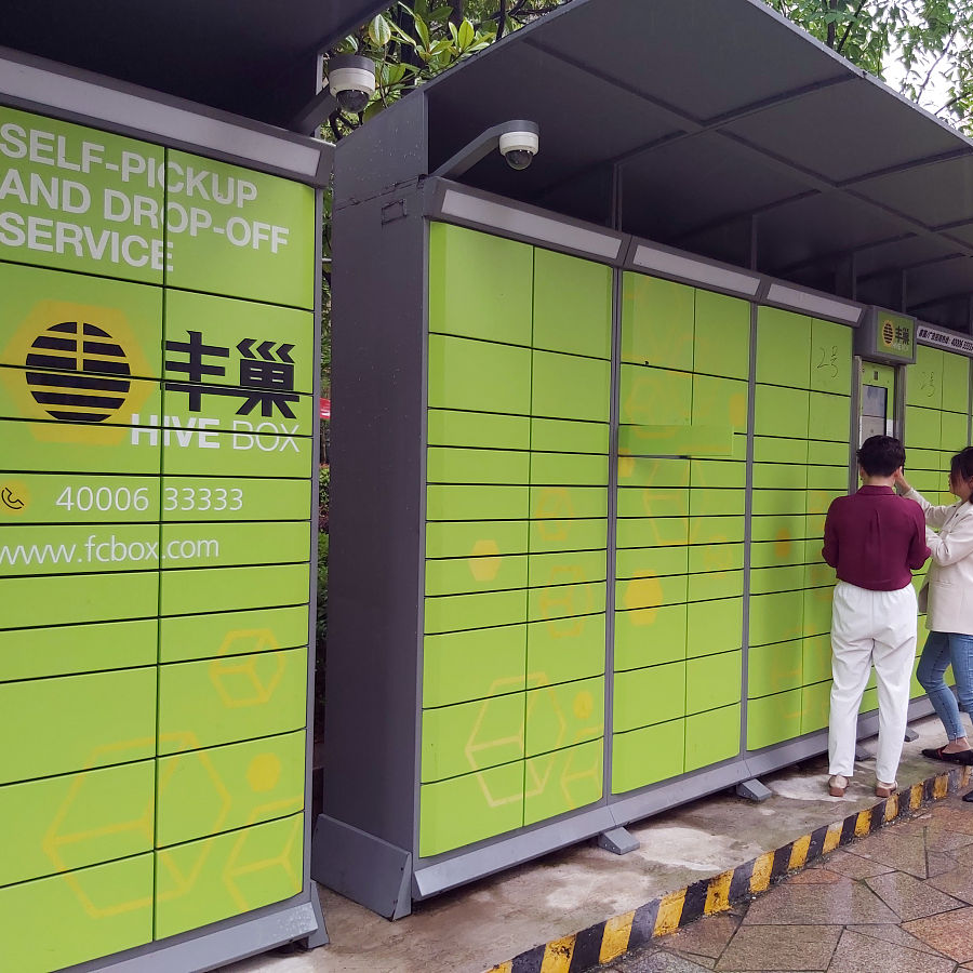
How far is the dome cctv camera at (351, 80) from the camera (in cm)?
239.7
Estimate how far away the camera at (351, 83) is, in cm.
239.7
